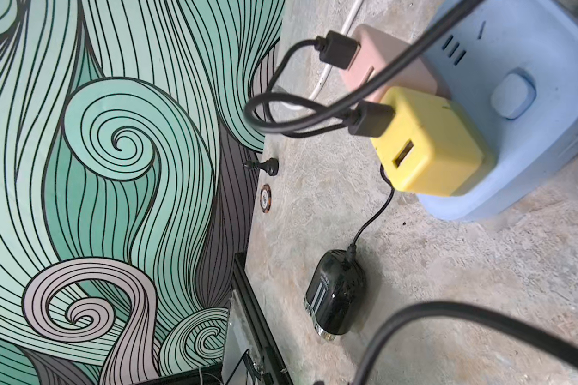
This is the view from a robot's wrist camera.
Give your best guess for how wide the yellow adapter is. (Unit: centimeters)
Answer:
5.1 cm
